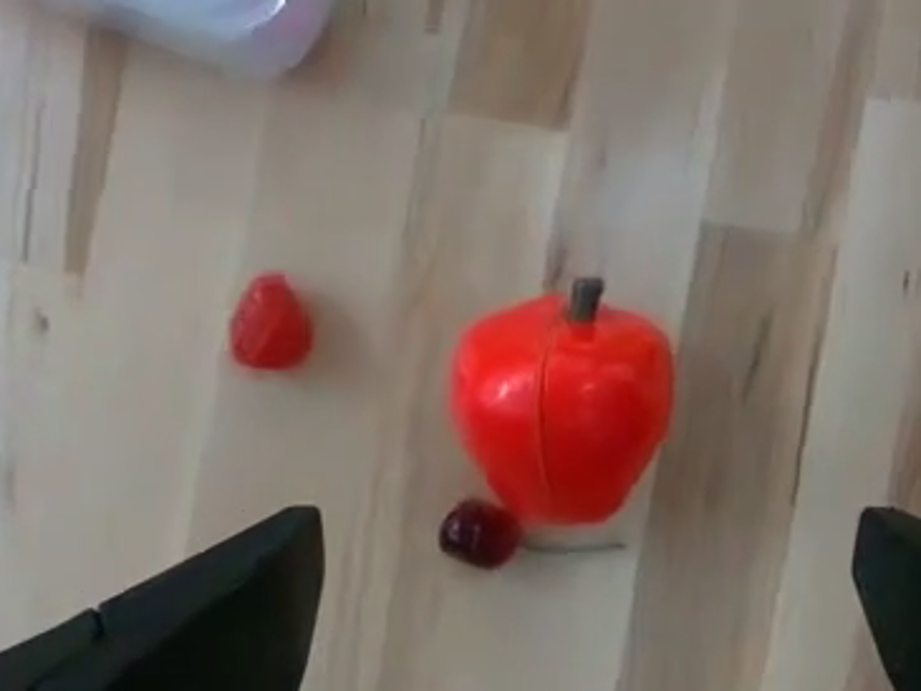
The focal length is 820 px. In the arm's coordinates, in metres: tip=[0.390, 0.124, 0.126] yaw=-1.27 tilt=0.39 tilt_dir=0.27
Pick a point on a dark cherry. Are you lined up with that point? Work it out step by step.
Dark cherry: pixel (480, 535)
Spot straight below the gripper: (569, 497)
Error right in the image ≈ -0.024 m
Error up in the image ≈ -0.013 m
Image right, in the arm's axes = (cos(yaw), sin(yaw)) = (cos(-1.27), sin(-1.27)) = (0.296, -0.955)
Image up, in the arm's axes = (-sin(yaw), cos(yaw)) = (0.955, 0.296)
Move = error right × image right + error up × image up = -0.024 × (0.296, -0.955) + (-0.013) × (0.955, 0.296) = (-0.020, 0.019) m
Goal = tip + move = (0.390, 0.124) + (-0.020, 0.019) = (0.370, 0.143) m
Length of the move = √((-0.020)² + 0.019²) = 0.028 m
Lined up (within 0.02 m)? 0.028 ≥ 0.02, so no
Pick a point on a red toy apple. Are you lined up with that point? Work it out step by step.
Red toy apple: pixel (563, 361)
Spot straight below the gripper: (569, 497)
Error right in the image ≈ -0.001 m
Error up in the image ≈ 0.033 m
Image right, in the arm's axes = (cos(yaw), sin(yaw)) = (cos(-1.27), sin(-1.27)) = (0.296, -0.955)
Image up, in the arm's axes = (-sin(yaw), cos(yaw)) = (0.955, 0.296)
Move = error right × image right + error up × image up = -0.001 × (0.296, -0.955) + 0.033 × (0.955, 0.296) = (0.031, 0.011) m
Goal = tip + move = (0.390, 0.124) + (0.031, 0.011) = (0.421, 0.135) m
Length of the move = √(0.031² + 0.011²) = 0.033 m
Lined up (within 0.02 m)? 0.033 ≥ 0.02, so no
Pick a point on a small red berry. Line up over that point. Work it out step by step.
Small red berry: pixel (271, 329)
Spot straight below the gripper: (569, 497)
Error right in the image ≈ -0.081 m
Error up in the image ≈ 0.045 m
Image right, in the arm's axes = (cos(yaw), sin(yaw)) = (cos(-1.27), sin(-1.27)) = (0.296, -0.955)
Image up, in the arm's axes = (-sin(yaw), cos(yaw)) = (0.955, 0.296)
Move = error right × image right + error up × image up = -0.081 × (0.296, -0.955) + 0.045 × (0.955, 0.296) = (0.019, 0.091) m
Goal = tip + move = (0.390, 0.124) + (0.019, 0.091) = (0.409, 0.215) m
Length of the move = √(0.019² + 0.091²) = 0.093 m
Lined up before moving (within 0.02 m)? 0.093 ≥ 0.02, so no
